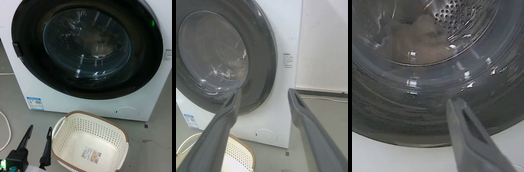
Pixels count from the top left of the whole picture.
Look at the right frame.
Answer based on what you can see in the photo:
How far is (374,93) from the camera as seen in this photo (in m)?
0.458

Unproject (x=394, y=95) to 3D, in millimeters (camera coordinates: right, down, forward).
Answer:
(-75, 18, 468)

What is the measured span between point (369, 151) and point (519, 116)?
11.55 inches

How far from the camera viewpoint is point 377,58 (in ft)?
1.591

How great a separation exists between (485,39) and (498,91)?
0.309 ft

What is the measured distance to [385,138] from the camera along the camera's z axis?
483 mm

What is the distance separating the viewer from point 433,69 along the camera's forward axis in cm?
51.6

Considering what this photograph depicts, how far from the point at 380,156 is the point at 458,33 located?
0.947 ft

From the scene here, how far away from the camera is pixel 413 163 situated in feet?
1.889

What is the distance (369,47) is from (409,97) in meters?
0.114

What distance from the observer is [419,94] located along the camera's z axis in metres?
0.483

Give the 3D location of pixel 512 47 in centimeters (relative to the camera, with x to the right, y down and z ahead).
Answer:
(12.0, -6.3, 47.5)

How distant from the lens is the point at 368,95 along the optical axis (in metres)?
0.454

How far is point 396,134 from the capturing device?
0.481m
